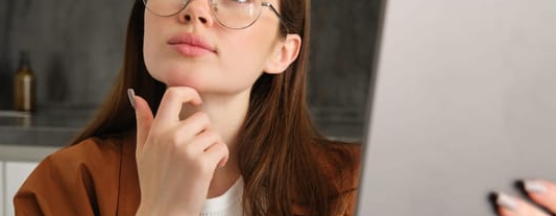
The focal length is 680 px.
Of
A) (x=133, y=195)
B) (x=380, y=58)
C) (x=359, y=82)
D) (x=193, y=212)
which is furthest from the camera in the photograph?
(x=359, y=82)

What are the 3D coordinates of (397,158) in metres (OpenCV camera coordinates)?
(0.08, 0.03, 0.47)

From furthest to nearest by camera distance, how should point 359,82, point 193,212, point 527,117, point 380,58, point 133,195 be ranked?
point 359,82
point 133,195
point 193,212
point 527,117
point 380,58

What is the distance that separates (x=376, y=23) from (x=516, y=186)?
1364 millimetres

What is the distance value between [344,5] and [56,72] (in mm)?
921

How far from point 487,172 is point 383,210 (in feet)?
0.35

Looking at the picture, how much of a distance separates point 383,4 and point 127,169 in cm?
55

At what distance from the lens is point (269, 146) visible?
0.93m

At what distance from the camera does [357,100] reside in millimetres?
1870

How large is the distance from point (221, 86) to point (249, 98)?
0.18 m

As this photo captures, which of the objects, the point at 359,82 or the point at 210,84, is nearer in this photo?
the point at 210,84

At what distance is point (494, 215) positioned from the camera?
533 mm

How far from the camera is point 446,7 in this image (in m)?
0.46

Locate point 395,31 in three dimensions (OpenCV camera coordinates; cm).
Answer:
(8, -5, 45)

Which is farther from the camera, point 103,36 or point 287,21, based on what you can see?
point 103,36

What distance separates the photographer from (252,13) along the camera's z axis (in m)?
0.81

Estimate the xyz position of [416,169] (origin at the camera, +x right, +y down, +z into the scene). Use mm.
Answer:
(98, 44, 477)

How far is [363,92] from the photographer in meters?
1.87

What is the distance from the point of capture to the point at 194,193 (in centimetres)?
67

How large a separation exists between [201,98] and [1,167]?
0.83 meters

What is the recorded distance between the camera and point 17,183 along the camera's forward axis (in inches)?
58.7

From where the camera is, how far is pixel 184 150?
657mm

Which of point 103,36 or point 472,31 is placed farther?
point 103,36
